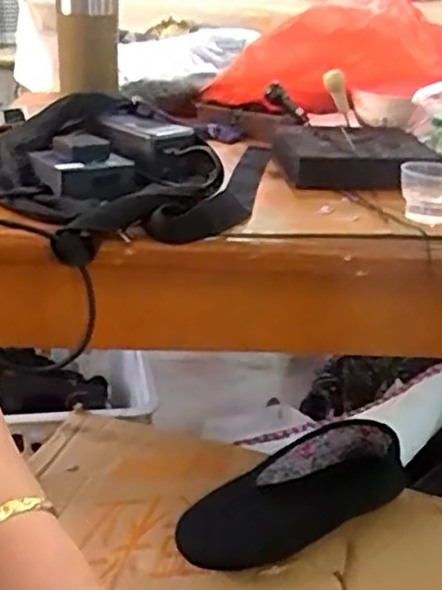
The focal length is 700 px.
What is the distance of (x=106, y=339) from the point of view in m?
0.59

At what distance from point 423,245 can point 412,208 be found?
59mm

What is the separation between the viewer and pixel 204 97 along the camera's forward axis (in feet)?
3.12

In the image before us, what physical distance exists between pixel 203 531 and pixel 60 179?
0.33 m

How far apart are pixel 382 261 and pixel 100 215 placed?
23.0cm

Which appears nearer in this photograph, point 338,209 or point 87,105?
point 338,209

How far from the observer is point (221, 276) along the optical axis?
58.5 cm

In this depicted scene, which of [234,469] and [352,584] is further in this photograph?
[234,469]

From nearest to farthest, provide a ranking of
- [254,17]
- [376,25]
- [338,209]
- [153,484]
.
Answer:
[338,209] < [153,484] < [376,25] < [254,17]

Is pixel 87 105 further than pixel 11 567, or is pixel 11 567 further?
pixel 87 105

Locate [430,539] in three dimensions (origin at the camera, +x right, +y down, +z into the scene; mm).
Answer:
(195, 229, 644)

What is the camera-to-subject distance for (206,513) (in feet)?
2.03

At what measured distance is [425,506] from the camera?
27.05 inches

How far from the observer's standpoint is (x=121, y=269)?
0.57m

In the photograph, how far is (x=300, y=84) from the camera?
86.3 centimetres

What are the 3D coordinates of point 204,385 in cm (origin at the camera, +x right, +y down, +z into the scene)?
(-3.5, 18.6, 141.6)

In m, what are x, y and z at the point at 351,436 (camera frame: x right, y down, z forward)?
(0.134, 0.146, 0.713)

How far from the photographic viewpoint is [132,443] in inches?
30.58

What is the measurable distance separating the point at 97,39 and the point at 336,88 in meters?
0.27

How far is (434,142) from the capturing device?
0.75 m

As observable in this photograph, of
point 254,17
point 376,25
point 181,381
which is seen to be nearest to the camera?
point 376,25

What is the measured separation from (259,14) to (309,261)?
0.69m

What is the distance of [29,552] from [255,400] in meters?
1.05
